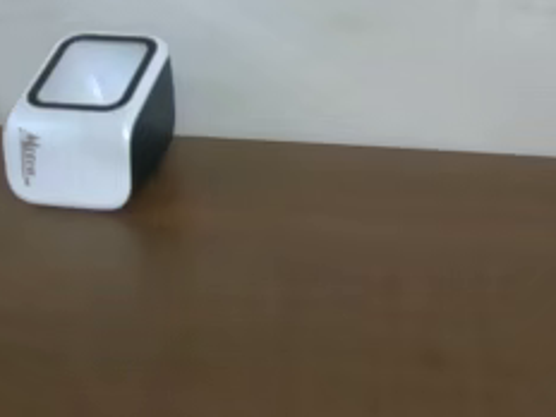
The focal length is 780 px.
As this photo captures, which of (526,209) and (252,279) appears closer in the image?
(252,279)

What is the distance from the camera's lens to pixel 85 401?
0.371 m

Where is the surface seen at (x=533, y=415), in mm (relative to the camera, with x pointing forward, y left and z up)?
(345, -118, -96)

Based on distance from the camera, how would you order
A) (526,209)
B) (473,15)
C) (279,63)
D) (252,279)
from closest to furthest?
(252,279)
(526,209)
(473,15)
(279,63)

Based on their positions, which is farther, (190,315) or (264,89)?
(264,89)

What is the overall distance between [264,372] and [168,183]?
0.767 ft

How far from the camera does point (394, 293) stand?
17.32 inches

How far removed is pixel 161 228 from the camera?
522 millimetres

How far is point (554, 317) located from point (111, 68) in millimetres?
350

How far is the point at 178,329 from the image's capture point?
0.419 m

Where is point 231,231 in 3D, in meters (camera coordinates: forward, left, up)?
(0.515, 0.029, -0.015)

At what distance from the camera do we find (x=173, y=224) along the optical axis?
1.722 feet

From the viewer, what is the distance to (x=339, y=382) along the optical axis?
373mm

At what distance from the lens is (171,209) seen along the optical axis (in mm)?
543

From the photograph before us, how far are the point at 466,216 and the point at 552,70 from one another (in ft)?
0.495

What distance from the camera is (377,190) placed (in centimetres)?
56.0

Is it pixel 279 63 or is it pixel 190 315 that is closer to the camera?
pixel 190 315

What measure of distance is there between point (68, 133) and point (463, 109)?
0.972 feet

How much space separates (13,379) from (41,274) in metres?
0.097

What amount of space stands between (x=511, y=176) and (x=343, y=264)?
7.07 inches

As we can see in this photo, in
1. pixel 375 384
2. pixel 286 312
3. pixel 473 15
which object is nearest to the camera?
pixel 375 384

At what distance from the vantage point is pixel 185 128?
26.19 inches

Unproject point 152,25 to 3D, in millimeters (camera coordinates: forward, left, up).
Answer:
(632, 97, 144)
